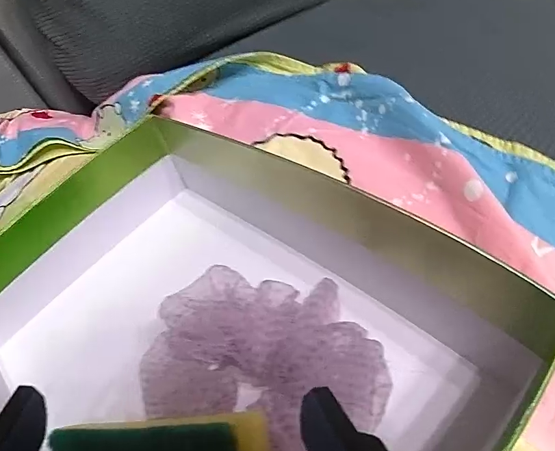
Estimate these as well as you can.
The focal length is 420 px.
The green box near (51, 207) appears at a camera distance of 9.6 in.
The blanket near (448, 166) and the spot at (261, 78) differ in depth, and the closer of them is the blanket near (448, 166).
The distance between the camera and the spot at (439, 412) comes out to 6.7 in.
